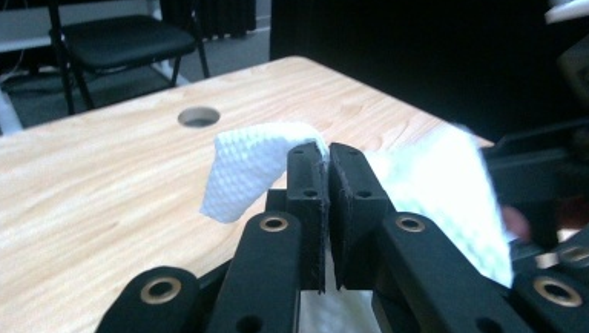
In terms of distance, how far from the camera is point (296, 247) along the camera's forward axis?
0.210 ft

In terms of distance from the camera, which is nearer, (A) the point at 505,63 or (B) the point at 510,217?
(B) the point at 510,217

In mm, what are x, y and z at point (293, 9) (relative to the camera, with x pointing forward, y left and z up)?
(1233, 3, 587)

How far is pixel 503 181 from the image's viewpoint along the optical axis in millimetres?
152

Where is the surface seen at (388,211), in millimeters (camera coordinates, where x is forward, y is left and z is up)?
(77, -22, -10)

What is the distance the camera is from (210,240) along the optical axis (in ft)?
0.853

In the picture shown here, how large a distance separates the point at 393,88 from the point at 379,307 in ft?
3.258

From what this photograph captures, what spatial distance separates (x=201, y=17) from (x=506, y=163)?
6.830ft

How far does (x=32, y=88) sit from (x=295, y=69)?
1.687m

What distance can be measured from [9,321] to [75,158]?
0.164 m

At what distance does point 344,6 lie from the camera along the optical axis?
104.7 centimetres

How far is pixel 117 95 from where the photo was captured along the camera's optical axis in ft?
5.094

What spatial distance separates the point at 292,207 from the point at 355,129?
0.338m

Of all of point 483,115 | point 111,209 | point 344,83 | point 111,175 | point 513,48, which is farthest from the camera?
point 483,115

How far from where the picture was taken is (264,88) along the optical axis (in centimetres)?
47.0

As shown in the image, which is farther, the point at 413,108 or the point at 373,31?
the point at 373,31

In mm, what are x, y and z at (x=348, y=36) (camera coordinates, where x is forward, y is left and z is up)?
(1068, -176, 422)

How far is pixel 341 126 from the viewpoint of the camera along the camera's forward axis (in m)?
0.408

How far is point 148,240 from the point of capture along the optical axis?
255 millimetres

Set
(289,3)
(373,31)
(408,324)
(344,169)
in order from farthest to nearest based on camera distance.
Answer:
(289,3), (373,31), (344,169), (408,324)

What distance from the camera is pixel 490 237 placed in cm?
8.4

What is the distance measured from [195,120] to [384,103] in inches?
10.08
